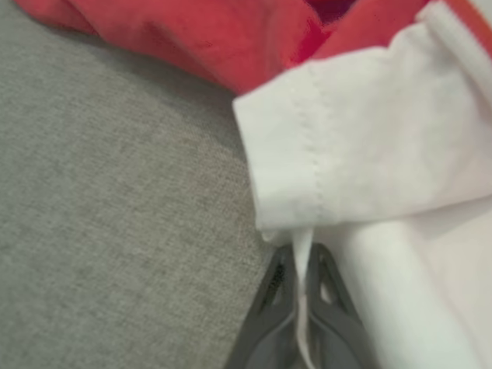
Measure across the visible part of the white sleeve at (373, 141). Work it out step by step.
Actual span ≈ 3.6 cm
Opposite edges: (352, 52), (392, 217)
Span in pixels = √((392 - 352)² + (217 - 52)²) = 170 px
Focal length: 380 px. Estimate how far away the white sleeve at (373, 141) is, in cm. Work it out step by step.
Depth = focal length × actual span / span in pixels = 380 × 3.6 / 170 = 8.0 cm
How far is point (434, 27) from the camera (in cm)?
7.6
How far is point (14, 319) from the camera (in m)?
0.102
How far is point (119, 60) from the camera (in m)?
0.154
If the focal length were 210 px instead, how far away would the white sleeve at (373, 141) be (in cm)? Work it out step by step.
Depth = focal length × actual span / span in pixels = 210 × 3.6 / 170 = 4.4 cm
